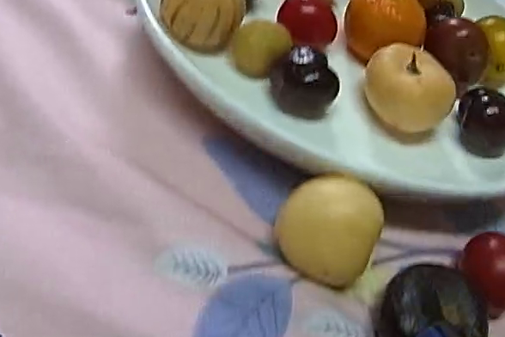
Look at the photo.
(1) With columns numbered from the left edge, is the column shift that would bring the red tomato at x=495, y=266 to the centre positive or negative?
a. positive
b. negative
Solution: b
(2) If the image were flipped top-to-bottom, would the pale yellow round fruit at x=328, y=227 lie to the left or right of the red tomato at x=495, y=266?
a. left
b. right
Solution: a
